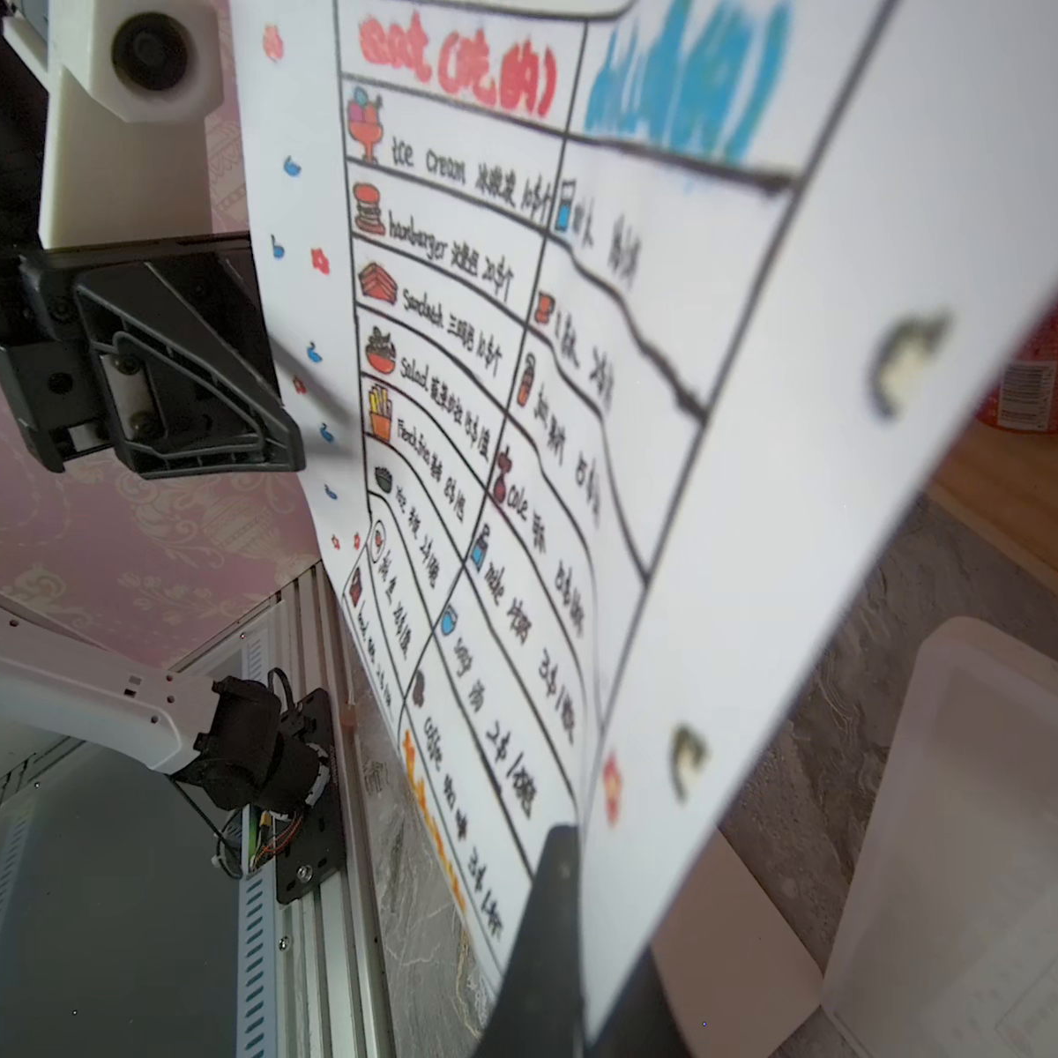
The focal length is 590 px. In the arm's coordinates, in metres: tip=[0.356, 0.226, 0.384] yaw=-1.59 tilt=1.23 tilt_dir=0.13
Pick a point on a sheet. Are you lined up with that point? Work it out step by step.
Sheet: at (667, 255)
Going straight down, the gripper lands at: (813, 1036)
Gap right in the picture: about 0.037 m, ignoring height (the point only appears left of the landing spot because of the viewpoint)
Gap up in the picture: about 0.033 m
Picture right, in the arm's axes = (cos(yaw), sin(yaw)) = (cos(-1.59), sin(-1.59)) = (-0.019, -1.000)
Picture up, in the arm's axes = (-sin(yaw), cos(yaw)) = (1.000, -0.019)
Move = gap right * picture right + gap up * picture up = 0.037 * (-0.019, -1.000) + 0.033 * (1.000, -0.019) = (0.032, -0.038) m
Goal = tip + move = (0.356, 0.226) + (0.032, -0.038) = (0.388, 0.188) m
Distance to move = sqrt(0.032^2 + (-0.038)^2) = 0.050 m
Lined up (within 0.02 m)? 0.050 >= 0.02, so no
